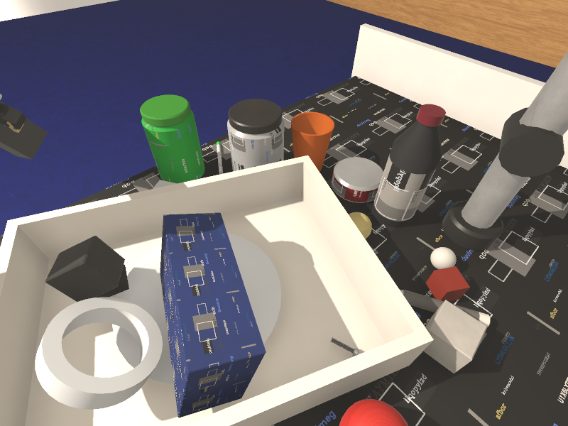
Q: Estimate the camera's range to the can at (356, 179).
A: 20.3 inches
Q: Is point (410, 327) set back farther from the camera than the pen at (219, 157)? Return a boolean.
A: false
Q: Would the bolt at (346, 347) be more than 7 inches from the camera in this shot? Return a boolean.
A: true
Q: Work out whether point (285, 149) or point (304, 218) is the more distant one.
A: point (285, 149)
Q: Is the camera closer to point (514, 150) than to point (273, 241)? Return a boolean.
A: true
